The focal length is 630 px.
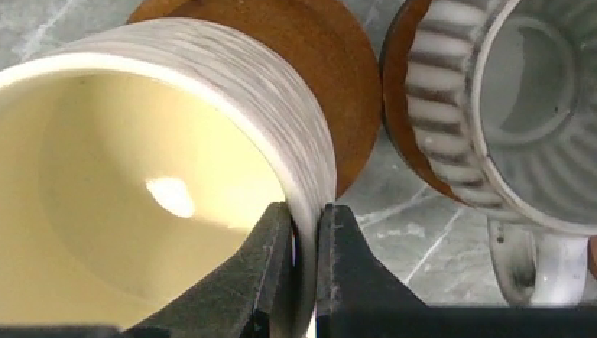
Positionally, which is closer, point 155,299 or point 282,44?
point 155,299

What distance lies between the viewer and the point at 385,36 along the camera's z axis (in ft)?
0.851

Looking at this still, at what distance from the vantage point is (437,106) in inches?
7.82

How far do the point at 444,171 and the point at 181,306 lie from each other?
0.143m

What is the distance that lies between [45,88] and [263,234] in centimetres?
7.4

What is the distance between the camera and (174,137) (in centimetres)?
19.6

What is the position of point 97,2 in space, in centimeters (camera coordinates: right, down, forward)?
(-7.9, -6.6, 25.0)

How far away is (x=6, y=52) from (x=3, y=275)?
124 millimetres

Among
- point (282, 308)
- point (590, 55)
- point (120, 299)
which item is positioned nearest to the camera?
point (282, 308)

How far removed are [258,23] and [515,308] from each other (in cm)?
22.3

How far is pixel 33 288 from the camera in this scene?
0.549ft

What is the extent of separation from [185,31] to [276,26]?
0.279 ft

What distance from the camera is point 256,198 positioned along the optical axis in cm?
19.9

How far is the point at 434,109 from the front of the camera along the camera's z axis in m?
0.200

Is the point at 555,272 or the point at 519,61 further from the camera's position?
the point at 519,61

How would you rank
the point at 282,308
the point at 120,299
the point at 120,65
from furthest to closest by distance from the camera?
the point at 120,299 → the point at 120,65 → the point at 282,308

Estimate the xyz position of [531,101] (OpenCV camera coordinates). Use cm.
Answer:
(9.8, -2.8, 25.7)

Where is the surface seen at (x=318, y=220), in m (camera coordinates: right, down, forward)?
(0.004, 0.010, 0.129)

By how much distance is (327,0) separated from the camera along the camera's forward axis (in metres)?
0.244

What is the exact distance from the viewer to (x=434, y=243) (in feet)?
0.917

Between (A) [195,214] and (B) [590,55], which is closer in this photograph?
(A) [195,214]

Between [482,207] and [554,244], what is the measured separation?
0.085ft

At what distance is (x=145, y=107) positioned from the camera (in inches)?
7.49
